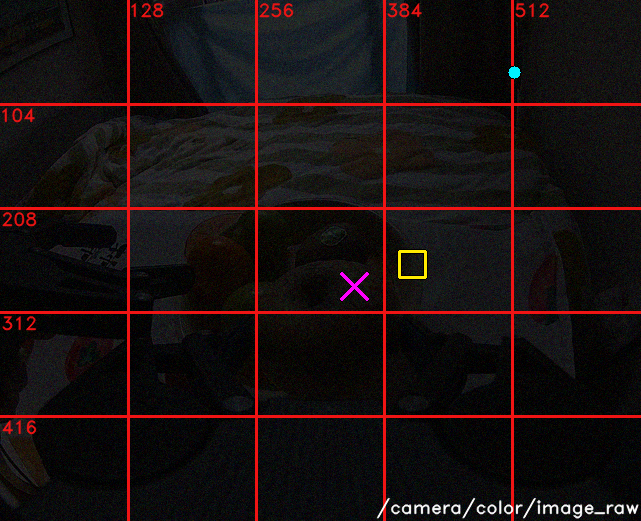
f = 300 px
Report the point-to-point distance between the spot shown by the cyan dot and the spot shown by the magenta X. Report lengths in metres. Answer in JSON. {"answer_m": 1.361}
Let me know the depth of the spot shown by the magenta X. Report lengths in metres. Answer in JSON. {"answer_m": 0.115}
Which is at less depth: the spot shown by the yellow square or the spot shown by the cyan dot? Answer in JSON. {"answer": "spot shown by the yellow square"}
